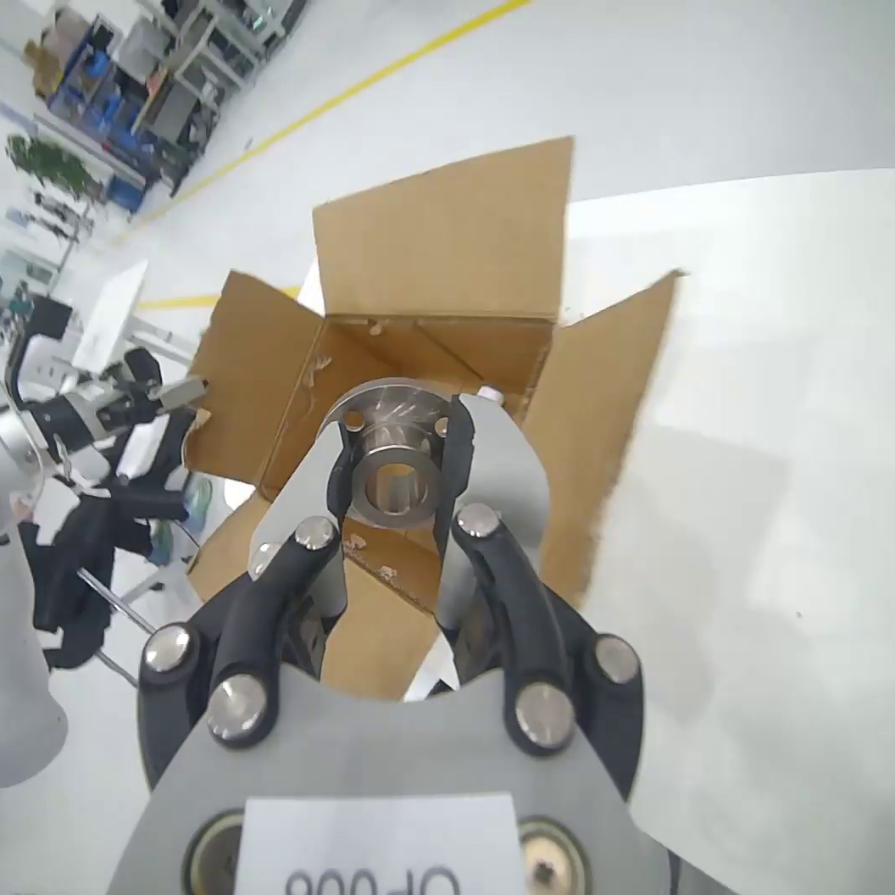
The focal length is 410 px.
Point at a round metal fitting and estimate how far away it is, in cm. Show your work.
Position in the image: (391, 418)
Opposite edges: (373, 524), (388, 379)
Apparent span = √((388 - 373)² + (524 - 379)²) = 146 px
Physical span ≈ 4.7 cm
Distance from the camera = focal length × physical span / apparent span = 410 × 4.7 / 146 = 13.2 cm
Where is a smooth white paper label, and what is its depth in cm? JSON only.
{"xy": [436, 843], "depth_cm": 4.8}
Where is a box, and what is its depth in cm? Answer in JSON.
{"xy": [440, 269], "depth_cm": 35.7}
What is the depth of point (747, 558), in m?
0.305
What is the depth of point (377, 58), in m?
2.322
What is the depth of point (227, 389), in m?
0.458
